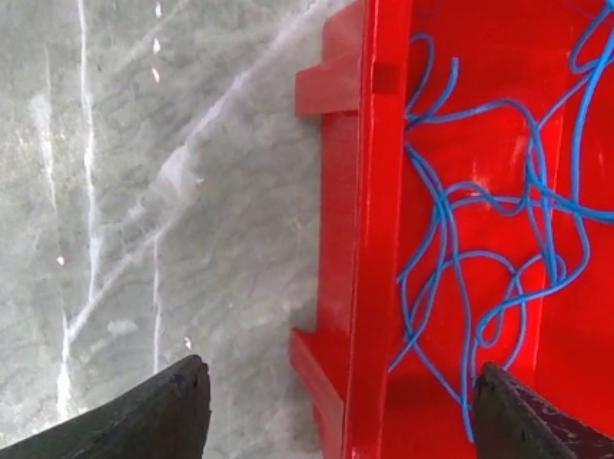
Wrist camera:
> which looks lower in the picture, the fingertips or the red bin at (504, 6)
the fingertips
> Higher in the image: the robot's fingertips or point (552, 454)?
the robot's fingertips
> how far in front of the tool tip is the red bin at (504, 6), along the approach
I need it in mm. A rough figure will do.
89
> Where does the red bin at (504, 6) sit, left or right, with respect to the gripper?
right
